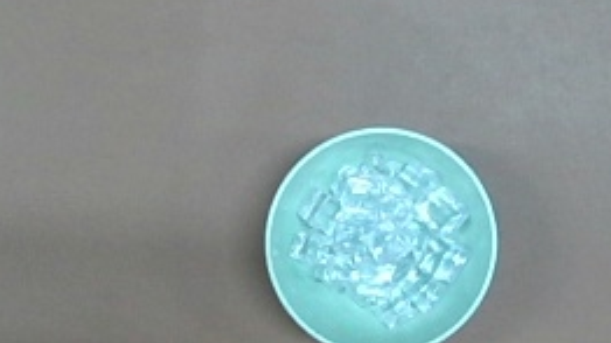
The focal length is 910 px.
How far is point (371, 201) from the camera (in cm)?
55.4
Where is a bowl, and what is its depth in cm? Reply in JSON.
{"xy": [290, 243], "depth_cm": 55.5}
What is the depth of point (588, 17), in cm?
55.6
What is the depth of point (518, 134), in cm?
56.7
